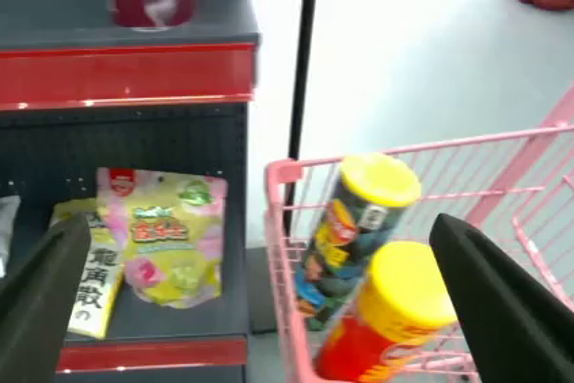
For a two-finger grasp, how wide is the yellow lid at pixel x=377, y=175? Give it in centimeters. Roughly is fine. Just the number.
7

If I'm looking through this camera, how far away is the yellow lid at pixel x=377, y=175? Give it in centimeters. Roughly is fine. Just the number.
39

